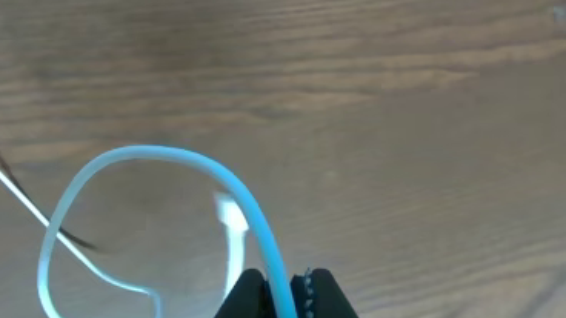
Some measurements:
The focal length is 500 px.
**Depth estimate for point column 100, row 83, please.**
~37.2 cm.

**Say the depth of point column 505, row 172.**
~42.9 cm.

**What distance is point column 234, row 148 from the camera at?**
~38.5 cm.

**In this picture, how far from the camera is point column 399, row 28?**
~43.2 cm.

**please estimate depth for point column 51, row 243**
~34.8 cm.

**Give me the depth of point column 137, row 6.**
~38.8 cm.

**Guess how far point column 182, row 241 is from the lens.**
~36.6 cm.

